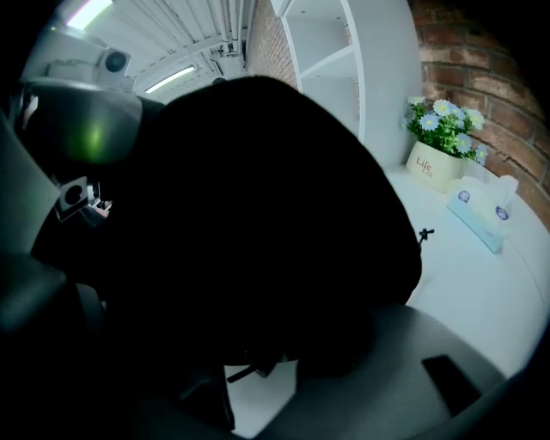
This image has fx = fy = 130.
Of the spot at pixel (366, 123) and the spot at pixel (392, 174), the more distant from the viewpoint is the spot at pixel (392, 174).
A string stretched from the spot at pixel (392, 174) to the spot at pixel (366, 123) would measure 129 millimetres.
